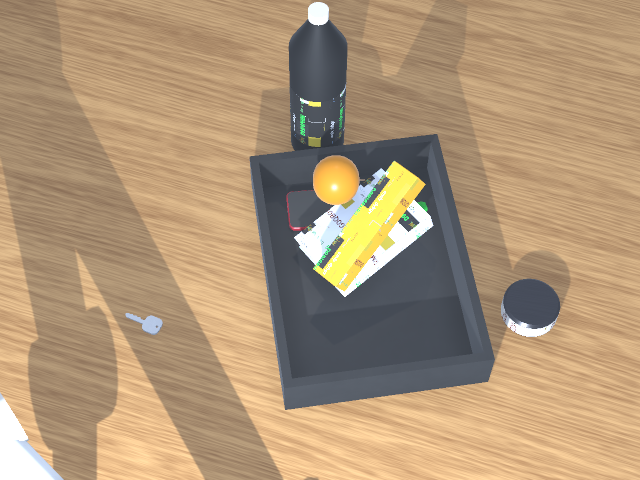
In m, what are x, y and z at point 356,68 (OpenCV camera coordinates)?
(0.063, -0.296, 2.022)

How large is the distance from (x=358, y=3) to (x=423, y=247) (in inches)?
20.58

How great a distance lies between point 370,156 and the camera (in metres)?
1.858

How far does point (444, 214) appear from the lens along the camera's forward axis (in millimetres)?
1813

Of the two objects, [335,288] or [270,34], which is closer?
[335,288]

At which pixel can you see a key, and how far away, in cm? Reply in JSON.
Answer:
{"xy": [147, 323], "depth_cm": 175.5}

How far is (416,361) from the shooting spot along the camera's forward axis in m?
1.725

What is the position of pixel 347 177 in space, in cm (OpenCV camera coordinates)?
(4.1, -9.4, 175.7)

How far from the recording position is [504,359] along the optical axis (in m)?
1.731

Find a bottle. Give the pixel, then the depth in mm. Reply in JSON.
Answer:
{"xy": [317, 82], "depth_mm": 1747}

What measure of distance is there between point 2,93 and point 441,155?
755 millimetres

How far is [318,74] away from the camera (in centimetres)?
173.1

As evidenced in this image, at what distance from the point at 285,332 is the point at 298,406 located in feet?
0.402

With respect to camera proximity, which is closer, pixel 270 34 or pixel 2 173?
pixel 2 173

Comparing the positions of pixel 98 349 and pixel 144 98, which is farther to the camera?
pixel 144 98

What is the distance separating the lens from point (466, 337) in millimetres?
1747

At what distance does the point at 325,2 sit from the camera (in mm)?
2102

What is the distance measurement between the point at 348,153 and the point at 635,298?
1.623 ft

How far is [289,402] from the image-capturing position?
166.6cm
